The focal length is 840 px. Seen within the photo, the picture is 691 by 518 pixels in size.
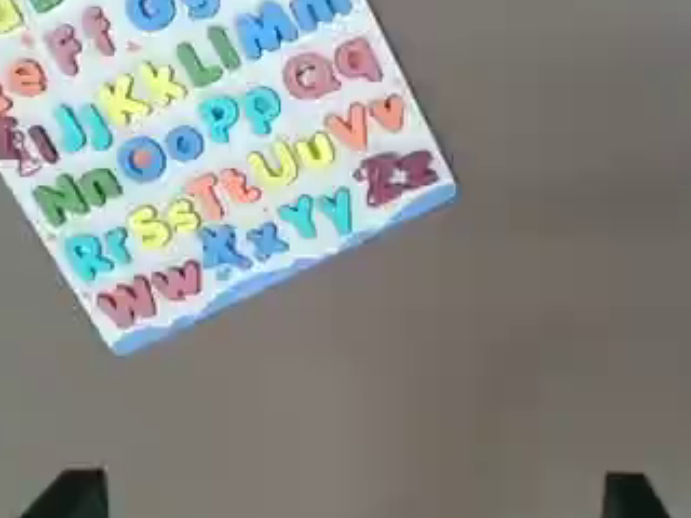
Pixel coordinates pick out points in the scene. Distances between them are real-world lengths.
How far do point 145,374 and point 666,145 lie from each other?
44.7cm

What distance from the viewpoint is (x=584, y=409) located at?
2.248ft

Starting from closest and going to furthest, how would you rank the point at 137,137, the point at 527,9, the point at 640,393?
the point at 527,9 < the point at 137,137 < the point at 640,393

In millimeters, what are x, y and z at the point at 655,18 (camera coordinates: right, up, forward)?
(227, 176, 589)

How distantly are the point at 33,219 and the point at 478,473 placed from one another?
412 mm

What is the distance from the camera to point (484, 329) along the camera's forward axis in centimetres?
66.8

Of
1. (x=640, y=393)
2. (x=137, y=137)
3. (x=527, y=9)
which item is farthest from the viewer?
(x=640, y=393)

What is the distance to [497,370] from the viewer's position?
67.8 centimetres

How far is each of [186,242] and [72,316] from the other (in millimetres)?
112

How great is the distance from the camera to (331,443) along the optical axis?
27.75 inches

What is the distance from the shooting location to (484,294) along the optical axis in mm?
659

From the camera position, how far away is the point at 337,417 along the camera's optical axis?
69.8cm

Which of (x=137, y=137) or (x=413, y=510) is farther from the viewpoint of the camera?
(x=413, y=510)

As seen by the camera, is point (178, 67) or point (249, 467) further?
point (249, 467)

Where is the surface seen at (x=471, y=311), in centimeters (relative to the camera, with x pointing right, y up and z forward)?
(10.1, -4.2, 66.4)

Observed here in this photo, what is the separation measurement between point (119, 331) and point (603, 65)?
42.6 cm

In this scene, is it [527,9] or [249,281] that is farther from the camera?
[249,281]

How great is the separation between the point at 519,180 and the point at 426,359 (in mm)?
163

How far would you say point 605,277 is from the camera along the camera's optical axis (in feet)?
2.133

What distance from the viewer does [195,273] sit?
66.3 centimetres

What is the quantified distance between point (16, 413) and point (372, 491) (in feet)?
0.982

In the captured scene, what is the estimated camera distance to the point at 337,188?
2.085 feet

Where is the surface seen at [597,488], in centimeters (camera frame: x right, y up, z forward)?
(21.4, -19.5, 70.8)
